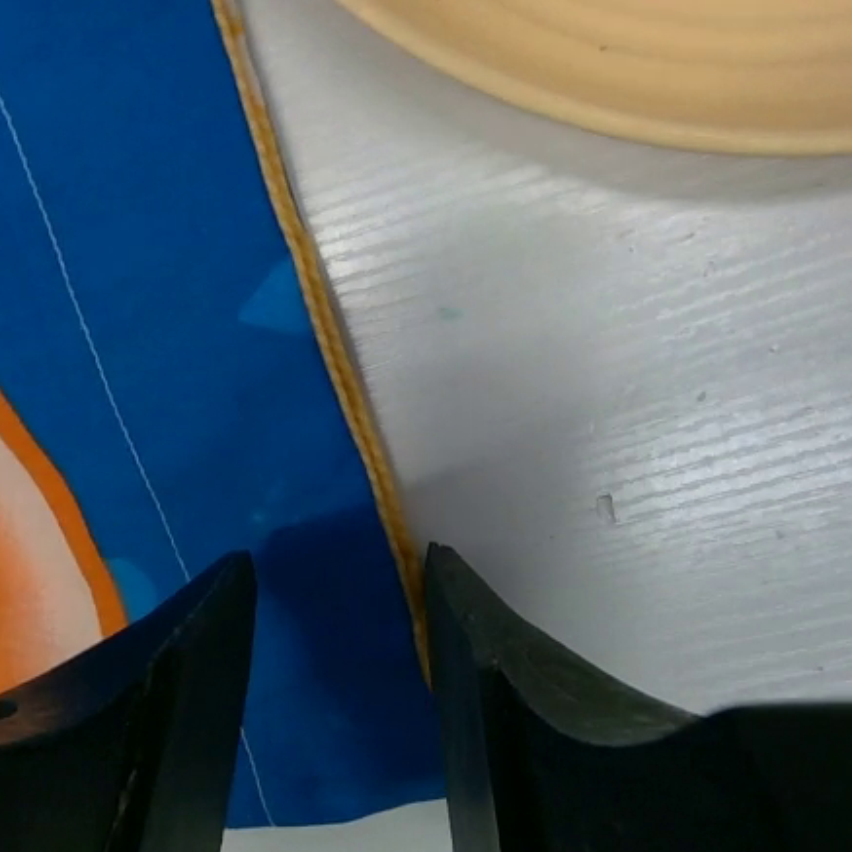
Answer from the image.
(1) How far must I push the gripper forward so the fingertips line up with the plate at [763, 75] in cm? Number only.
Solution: 4.1
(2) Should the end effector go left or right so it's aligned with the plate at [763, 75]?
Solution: right
